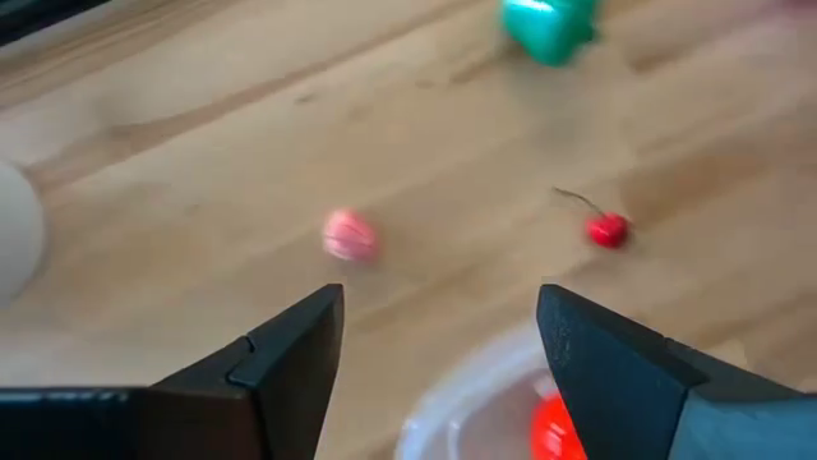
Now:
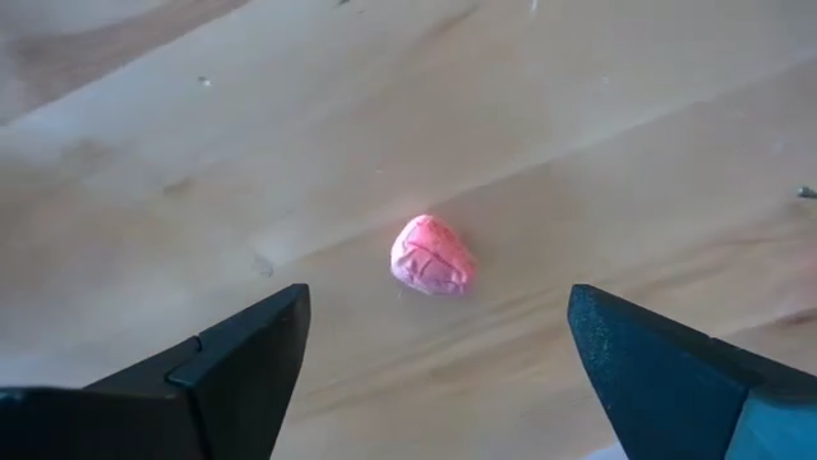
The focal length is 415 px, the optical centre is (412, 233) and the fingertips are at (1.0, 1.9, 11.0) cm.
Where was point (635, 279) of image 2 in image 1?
[479, 246]
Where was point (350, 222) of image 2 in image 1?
[301, 224]
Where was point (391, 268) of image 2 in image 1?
[326, 248]
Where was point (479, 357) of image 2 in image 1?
[391, 306]
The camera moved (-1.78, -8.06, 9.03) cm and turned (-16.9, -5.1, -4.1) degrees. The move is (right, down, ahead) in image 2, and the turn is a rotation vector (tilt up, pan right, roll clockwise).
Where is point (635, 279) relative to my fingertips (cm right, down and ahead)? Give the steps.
Match in image 1: (479, 246)
Lens distortion: small
Without the rotation = (479, 246) rotated by (16.9, 5.1, 4.1) degrees = (524, 127)
Shift in y = 127 - 279 = -152 px
Pixels from centre = 127 - 233 = -106 px
Depth = (focal length * move down - pixels from centre * move ahead) / shift = (415 * (-8.06) - (-106) * 9.03) / (-152) = (-3344.9 - (-957.18)) / (-152) = -2387.72 / (-152) = 15.7 cm
Right of the camera = (x - centre x) * depth / focal length = (635 - 412) * 15.7 / 415 = 8.4 cm
Down from the camera = (y - centre y) * depth / focal length = (279 - 233) * 15.7 / 415 = 1.7 cm
From the fingertips = (right, down, depth) - fingertips = (8.4, 1.7, 15.7) - (1.0, 1.9, 11.0) = (7.4, -0.2, 4.7) cm
Between the fingers? no
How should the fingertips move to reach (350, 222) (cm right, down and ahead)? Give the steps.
Match in image 1: (301, 224)
Lens distortion: small
Without the rotation = (301, 224) rotated by (16.9, 5.1, 4.1) degrees = (341, 91)
Shift in y = 91 - 222 = -131 px
Pixels from centre = 91 - 233 = -142 px
Depth = (focal length * move down - pixels from centre * move ahead) / shift = (415 * (-8.06) - (-142) * 9.03) / (-131) = (-3344.9 - (-1282.26)) / (-131) = -2062.64 / (-131) = 15.7 cm
Right of the camera = (x - centre x) * depth / focal length = (350 - 412) * 15.7 / 415 = -2.3 cm
Down from the camera = (y - centre y) * depth / focal length = (222 - 233) * 15.7 / 415 = -0.4 cm
From the fingertips = (right, down, depth) - fingertips = (-2.3, -0.4, 15.7) - (1.0, 1.9, 11.0) = (-3.3, -2.3, 4.7) cm
Between the fingers? no
